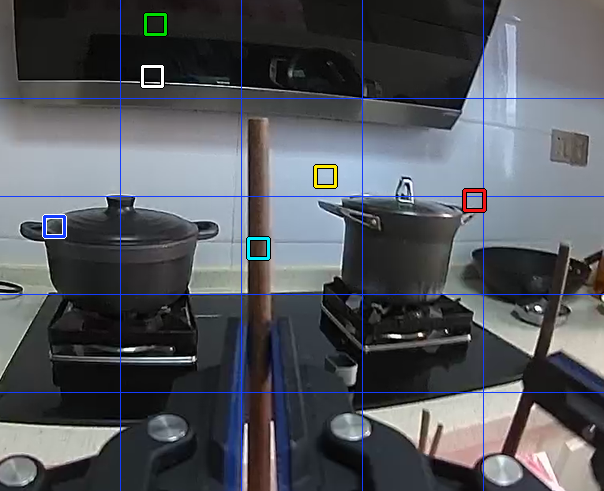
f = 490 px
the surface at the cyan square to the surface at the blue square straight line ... 600 millimetres.
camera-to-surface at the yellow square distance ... 1070 millimetres.
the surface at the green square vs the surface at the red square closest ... The surface at the green square.
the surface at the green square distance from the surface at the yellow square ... 497 millimetres.
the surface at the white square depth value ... 800 millimetres.
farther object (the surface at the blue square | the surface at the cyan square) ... The surface at the blue square.
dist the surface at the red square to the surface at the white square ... 843 millimetres.
